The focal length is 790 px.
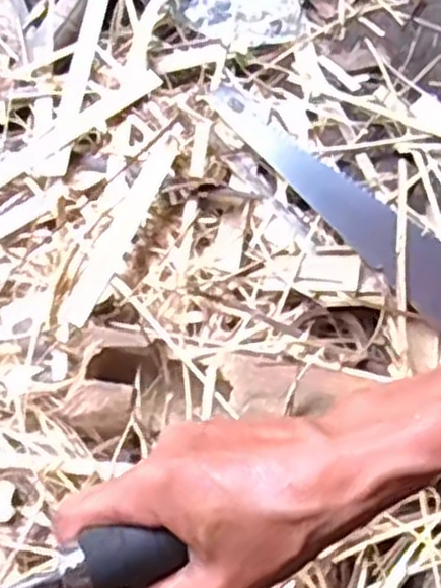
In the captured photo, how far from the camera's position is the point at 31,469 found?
0.632 metres

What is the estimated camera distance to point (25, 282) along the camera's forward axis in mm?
754

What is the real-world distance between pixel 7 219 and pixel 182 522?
481 mm

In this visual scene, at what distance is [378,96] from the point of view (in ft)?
2.647

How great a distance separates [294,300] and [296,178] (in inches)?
4.53

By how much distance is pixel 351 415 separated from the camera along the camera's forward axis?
1.155 feet

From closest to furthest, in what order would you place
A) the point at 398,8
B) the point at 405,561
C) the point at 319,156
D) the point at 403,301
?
1. the point at 405,561
2. the point at 403,301
3. the point at 319,156
4. the point at 398,8

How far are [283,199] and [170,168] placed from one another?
10.8 cm

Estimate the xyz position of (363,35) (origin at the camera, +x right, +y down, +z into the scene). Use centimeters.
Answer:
(15.7, -28.6, 84.2)

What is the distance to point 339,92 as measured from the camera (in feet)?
2.667

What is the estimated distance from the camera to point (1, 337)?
0.714 meters

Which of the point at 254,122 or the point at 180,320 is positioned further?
the point at 254,122

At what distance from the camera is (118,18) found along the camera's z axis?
83.8 centimetres

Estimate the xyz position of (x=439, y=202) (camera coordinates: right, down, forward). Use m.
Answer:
(0.214, -0.089, 0.752)

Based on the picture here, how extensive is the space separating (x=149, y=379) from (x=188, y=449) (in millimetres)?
317

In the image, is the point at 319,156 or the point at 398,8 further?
the point at 398,8

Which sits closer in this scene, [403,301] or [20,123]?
[403,301]

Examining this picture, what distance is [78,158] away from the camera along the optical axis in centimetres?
77.2

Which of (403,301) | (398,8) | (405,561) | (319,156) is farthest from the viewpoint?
(398,8)

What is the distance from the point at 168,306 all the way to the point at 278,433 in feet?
1.141

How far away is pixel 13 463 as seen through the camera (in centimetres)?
64.7

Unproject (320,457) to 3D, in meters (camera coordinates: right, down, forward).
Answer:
(0.043, 0.068, 0.339)

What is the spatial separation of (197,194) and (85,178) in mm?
113
